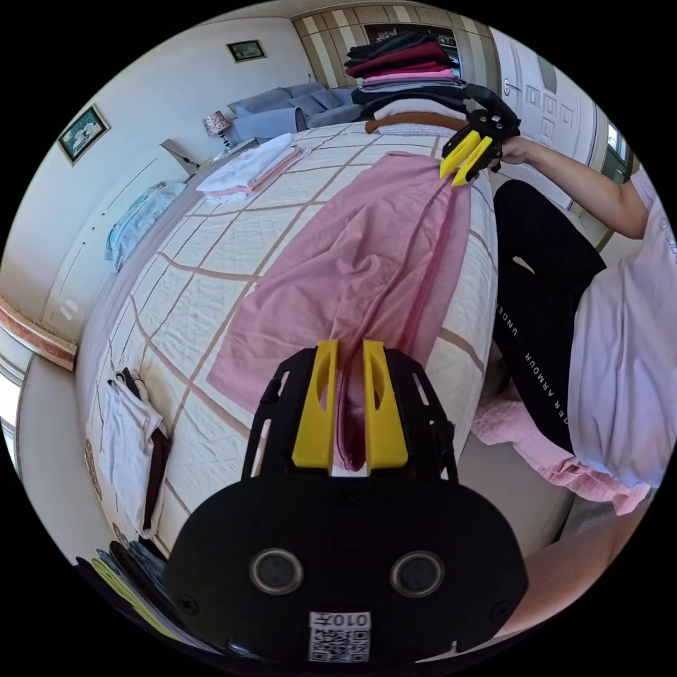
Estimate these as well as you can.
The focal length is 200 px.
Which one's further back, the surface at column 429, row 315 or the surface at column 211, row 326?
the surface at column 211, row 326
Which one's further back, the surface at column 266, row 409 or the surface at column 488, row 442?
the surface at column 488, row 442
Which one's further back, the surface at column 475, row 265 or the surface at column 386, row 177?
the surface at column 386, row 177
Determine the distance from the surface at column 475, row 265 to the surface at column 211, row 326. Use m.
approx. 0.394 m
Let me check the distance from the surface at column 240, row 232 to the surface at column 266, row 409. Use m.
approx. 0.409 m
